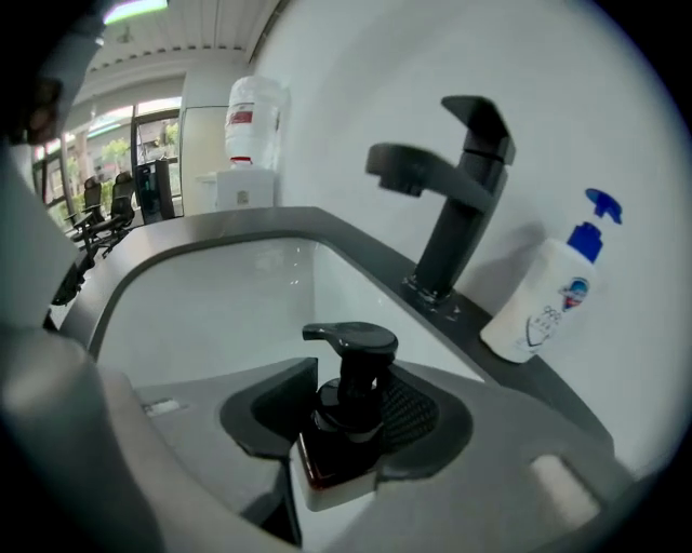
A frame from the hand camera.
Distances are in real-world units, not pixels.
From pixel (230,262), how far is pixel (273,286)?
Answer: 0.075 meters
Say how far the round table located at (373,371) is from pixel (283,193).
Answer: I can't tell, because I don't see any round table.
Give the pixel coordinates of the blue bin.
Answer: The camera can't see the blue bin from here.
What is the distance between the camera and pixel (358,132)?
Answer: 0.278 meters
